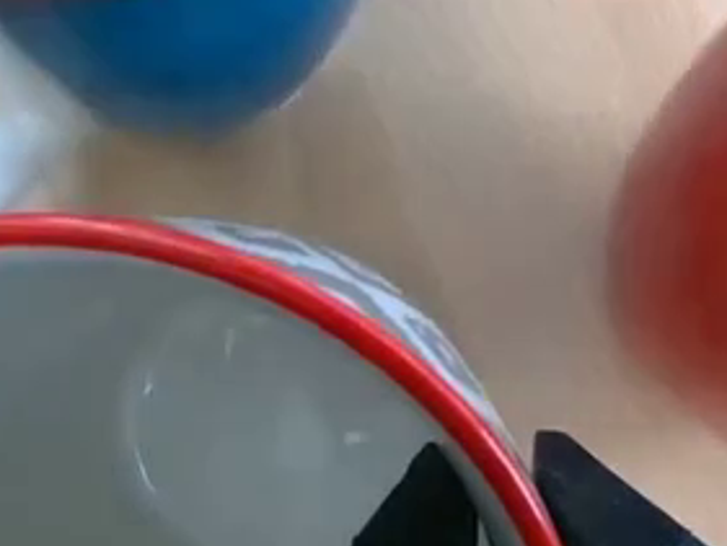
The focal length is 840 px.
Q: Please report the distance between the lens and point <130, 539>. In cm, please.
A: 14.2
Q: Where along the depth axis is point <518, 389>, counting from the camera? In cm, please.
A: 18.2
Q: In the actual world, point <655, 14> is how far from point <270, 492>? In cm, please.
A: 13.7
